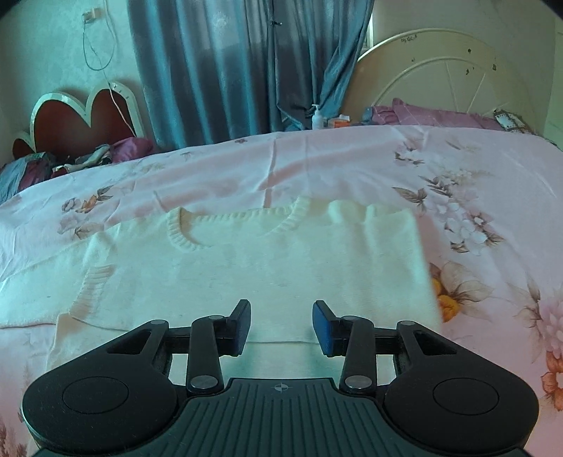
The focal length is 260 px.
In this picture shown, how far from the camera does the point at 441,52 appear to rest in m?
1.10

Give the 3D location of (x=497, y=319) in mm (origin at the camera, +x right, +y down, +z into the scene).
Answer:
(207, 73, 180)

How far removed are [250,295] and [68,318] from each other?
220 millimetres

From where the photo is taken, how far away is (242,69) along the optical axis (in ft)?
4.02

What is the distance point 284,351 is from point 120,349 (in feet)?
0.46

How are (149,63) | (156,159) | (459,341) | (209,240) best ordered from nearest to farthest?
(459,341), (209,240), (156,159), (149,63)

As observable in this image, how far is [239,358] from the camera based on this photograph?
0.615 feet

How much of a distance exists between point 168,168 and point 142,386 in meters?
0.45

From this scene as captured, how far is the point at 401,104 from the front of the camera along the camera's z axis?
136.3 cm

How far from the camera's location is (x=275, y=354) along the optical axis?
18.7 centimetres

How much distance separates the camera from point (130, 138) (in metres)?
1.41

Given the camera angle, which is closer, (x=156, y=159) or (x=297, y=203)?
(x=297, y=203)

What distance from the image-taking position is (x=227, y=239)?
290 millimetres

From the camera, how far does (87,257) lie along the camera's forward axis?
11.32 inches

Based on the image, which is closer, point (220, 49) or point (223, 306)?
point (223, 306)

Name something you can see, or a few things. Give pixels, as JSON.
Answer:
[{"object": "orange box", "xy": [340, 122]}]

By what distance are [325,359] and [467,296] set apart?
0.520ft

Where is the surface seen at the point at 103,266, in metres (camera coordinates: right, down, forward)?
(-0.220, 0.029, 0.269)
